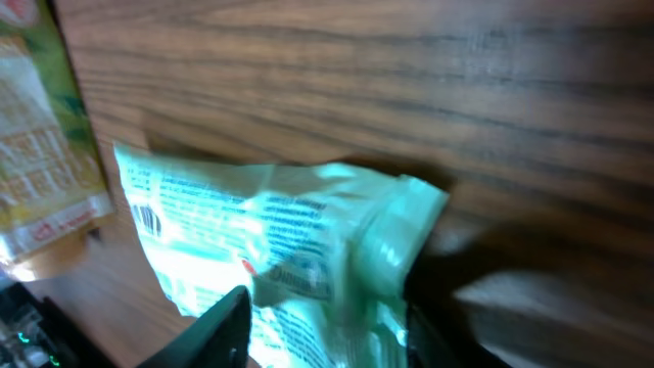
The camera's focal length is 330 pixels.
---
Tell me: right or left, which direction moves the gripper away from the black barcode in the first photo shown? Right
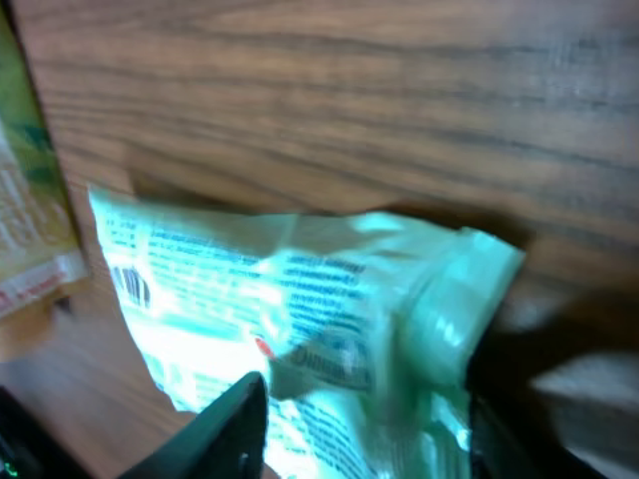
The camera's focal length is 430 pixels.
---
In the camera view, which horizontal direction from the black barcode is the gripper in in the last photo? Right
